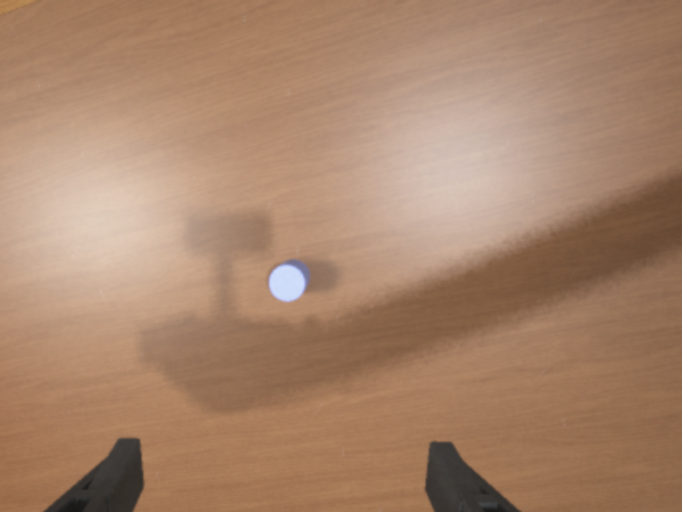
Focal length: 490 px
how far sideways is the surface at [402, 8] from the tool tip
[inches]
3.5 inches right.

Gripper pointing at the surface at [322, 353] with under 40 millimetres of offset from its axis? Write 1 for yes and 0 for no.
0

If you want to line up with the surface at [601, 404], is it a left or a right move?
Right.

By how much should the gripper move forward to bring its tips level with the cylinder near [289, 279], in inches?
~10.3 inches.

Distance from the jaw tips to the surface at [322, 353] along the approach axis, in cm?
~29.1 centimetres.

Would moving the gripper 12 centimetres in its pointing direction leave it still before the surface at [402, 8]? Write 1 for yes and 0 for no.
1

